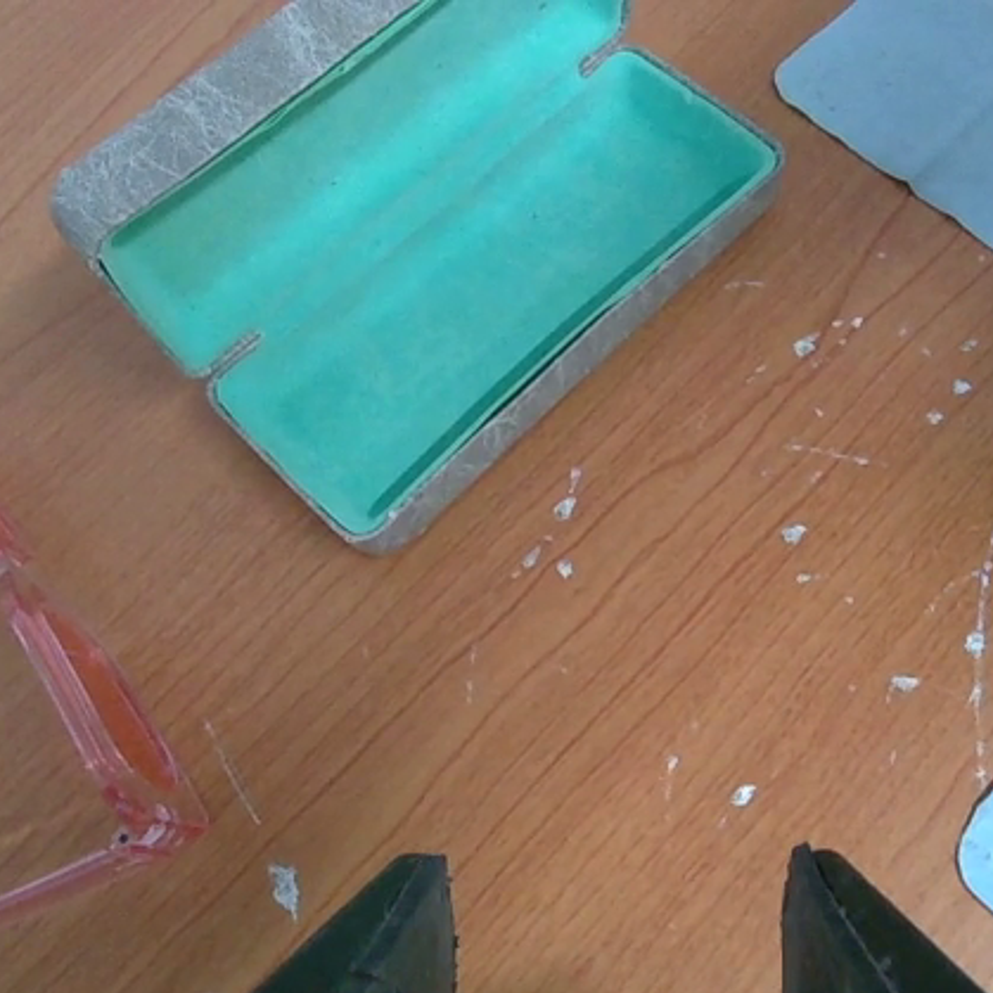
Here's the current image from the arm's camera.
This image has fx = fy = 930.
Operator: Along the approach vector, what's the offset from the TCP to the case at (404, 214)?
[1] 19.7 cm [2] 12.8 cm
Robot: [1] 19.7 cm
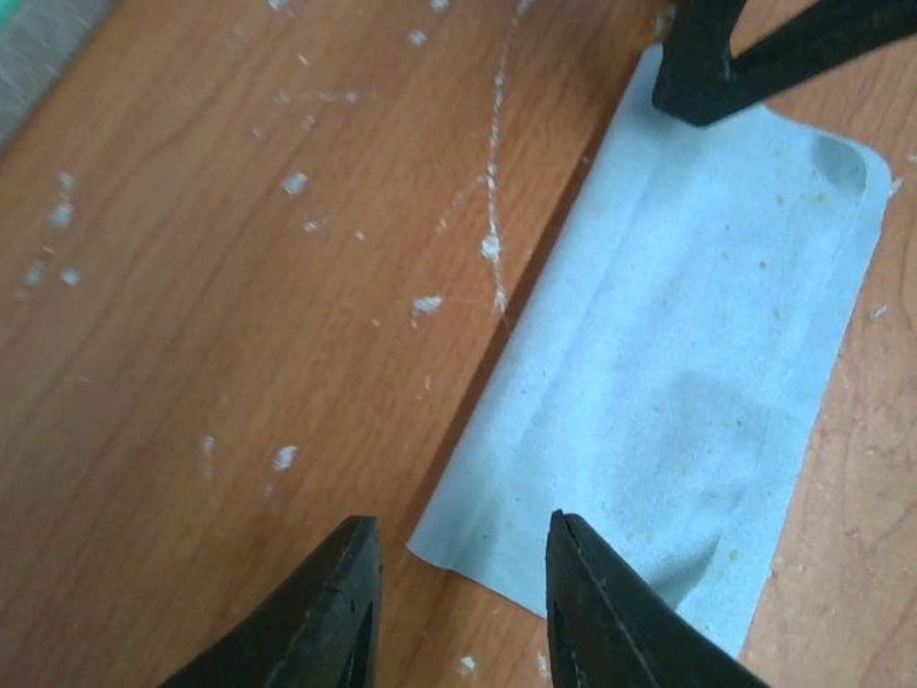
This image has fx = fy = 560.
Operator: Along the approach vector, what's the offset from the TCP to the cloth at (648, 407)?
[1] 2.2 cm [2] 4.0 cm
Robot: [2] 4.0 cm
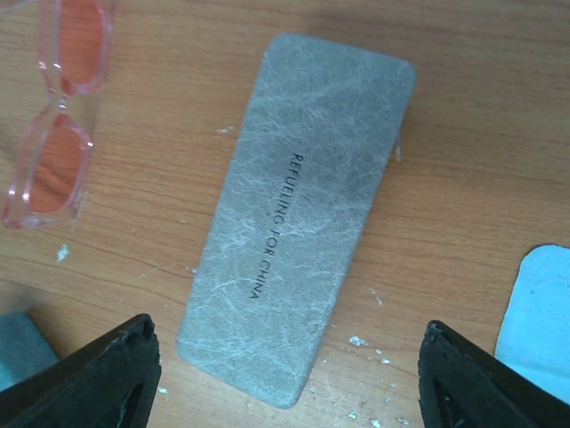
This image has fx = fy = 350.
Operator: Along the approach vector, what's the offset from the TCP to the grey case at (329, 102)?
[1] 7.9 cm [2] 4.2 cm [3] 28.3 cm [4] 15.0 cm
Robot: [1] 7.9 cm
